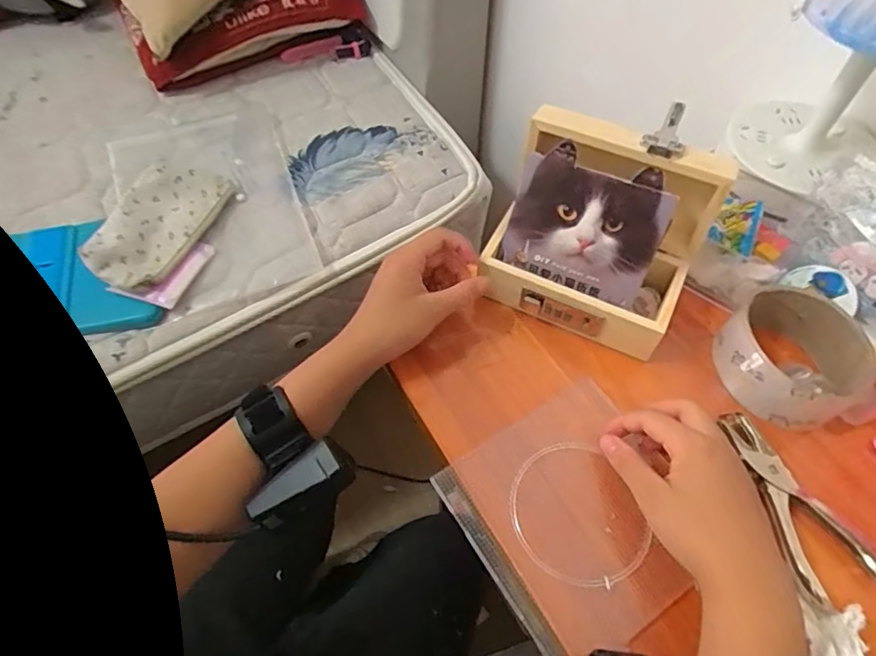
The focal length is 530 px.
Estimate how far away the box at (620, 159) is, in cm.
40.0
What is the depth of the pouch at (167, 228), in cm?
68.9
